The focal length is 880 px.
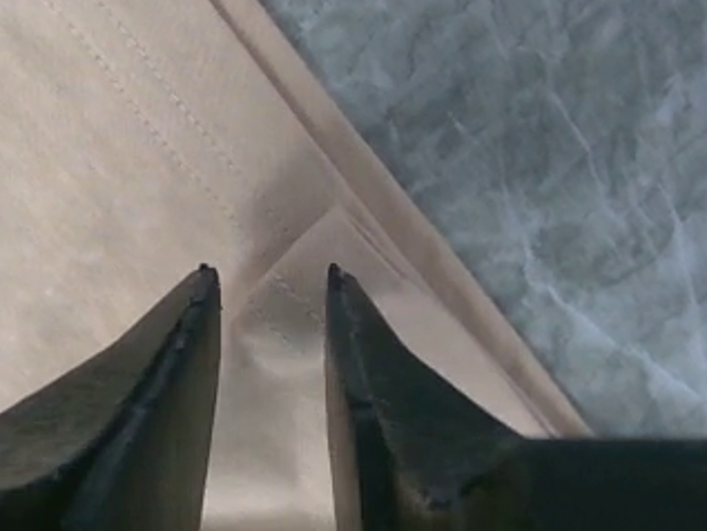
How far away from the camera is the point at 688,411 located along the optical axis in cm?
19.1

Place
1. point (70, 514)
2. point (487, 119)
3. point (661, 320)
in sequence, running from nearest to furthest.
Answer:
point (70, 514)
point (487, 119)
point (661, 320)

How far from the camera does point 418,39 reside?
0.15m

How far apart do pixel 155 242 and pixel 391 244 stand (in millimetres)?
45

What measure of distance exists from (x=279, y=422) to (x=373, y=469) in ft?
0.37

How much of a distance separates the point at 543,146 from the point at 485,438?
0.09 m

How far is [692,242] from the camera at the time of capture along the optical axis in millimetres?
175

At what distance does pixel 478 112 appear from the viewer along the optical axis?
16.0 cm

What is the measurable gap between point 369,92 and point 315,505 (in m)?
0.09

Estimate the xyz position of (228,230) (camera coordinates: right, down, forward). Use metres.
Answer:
(-0.024, -0.007, 0.165)

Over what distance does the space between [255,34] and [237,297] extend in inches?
2.01

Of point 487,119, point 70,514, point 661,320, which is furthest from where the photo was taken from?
point 661,320

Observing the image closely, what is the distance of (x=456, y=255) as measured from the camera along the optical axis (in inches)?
6.75

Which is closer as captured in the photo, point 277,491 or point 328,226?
point 328,226

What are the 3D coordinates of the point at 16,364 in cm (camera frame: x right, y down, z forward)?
(-6.7, 2.0, 17.2)

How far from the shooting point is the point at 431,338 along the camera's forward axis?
0.584 feet

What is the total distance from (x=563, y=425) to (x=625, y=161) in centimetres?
5.8

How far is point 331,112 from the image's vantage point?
158 mm

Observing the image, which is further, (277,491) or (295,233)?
(277,491)

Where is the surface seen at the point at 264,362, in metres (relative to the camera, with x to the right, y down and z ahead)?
(-0.018, 0.019, 0.177)

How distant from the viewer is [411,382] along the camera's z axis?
9.8 cm

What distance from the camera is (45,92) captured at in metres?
0.15
